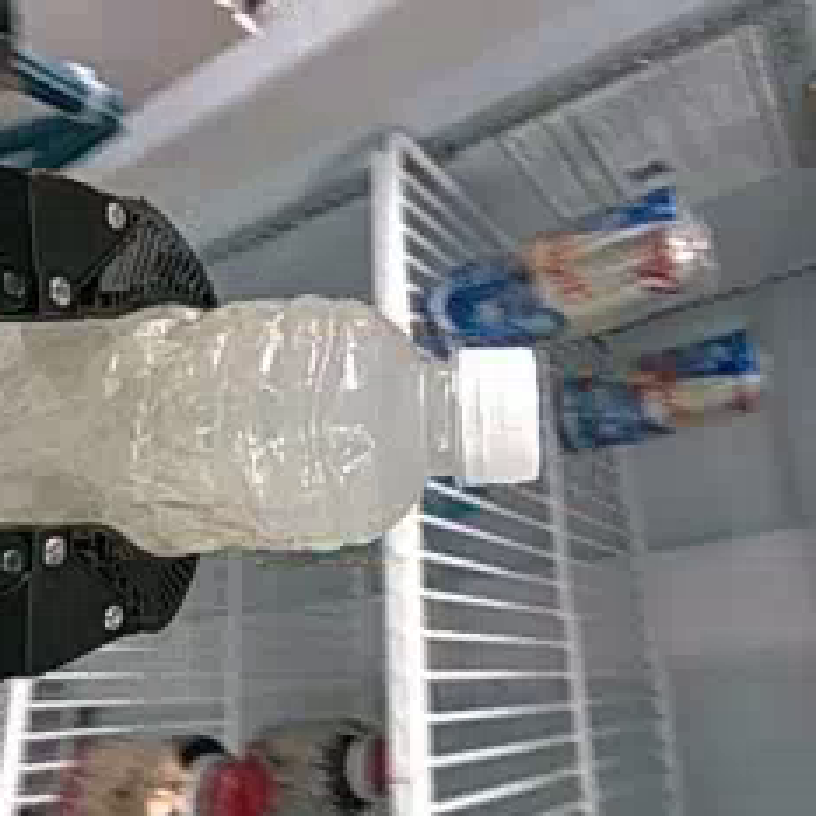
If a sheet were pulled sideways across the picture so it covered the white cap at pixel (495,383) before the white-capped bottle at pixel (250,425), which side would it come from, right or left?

Right.

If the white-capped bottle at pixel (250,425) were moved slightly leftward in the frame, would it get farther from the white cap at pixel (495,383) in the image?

Yes.

